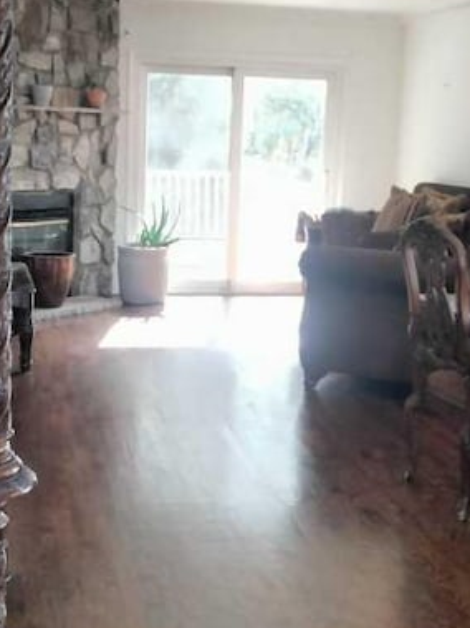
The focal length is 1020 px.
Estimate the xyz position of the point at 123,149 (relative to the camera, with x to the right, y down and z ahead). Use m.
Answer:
(-0.90, -1.33, 8.19)

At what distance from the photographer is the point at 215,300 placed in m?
8.37

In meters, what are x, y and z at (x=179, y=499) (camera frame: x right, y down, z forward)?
(-0.21, 0.70, 3.88)

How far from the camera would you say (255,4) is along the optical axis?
8144 mm

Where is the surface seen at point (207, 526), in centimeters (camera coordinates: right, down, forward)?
(-10, 75, 363)

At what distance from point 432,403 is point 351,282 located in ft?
3.04

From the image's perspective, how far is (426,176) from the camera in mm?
8215

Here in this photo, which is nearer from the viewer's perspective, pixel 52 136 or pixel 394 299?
pixel 394 299

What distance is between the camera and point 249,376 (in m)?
5.86

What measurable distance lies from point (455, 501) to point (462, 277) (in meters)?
1.02

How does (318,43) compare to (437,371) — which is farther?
(318,43)

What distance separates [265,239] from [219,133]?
0.99 m

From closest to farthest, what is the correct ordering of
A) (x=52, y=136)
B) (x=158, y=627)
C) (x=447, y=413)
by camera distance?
(x=158, y=627) < (x=447, y=413) < (x=52, y=136)

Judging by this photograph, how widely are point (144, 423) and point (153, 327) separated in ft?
7.96

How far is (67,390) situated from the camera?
544 cm

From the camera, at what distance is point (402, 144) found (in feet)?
28.6

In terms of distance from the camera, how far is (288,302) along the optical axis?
331 inches

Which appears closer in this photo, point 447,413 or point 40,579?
point 40,579

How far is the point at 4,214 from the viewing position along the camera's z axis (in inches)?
59.4

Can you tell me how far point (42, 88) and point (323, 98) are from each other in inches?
97.6

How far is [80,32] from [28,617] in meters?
5.79

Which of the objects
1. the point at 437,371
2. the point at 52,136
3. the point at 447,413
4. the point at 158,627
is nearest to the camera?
the point at 158,627

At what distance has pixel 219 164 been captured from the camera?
27.8 ft
